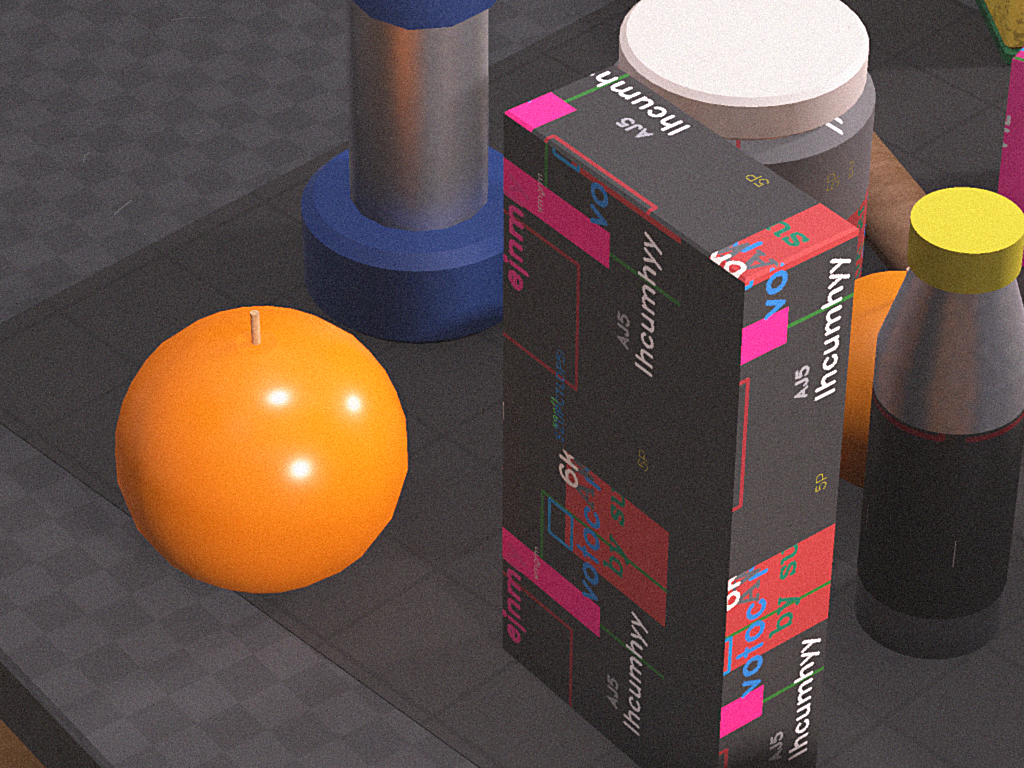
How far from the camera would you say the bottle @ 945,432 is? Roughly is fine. 91 centimeters
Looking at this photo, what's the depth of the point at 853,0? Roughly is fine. 124 centimeters
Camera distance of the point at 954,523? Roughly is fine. 93 centimeters
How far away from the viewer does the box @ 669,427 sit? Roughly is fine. 84 centimeters
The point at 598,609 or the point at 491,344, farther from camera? The point at 491,344
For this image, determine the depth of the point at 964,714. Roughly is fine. 94 centimeters
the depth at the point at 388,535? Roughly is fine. 100 centimeters
